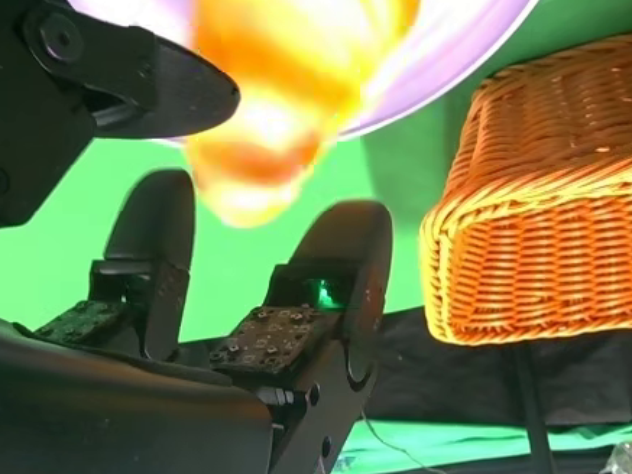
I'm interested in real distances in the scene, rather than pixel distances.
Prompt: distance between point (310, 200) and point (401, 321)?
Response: ~544mm

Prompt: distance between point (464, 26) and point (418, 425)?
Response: ~662mm

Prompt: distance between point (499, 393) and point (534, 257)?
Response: ~501mm

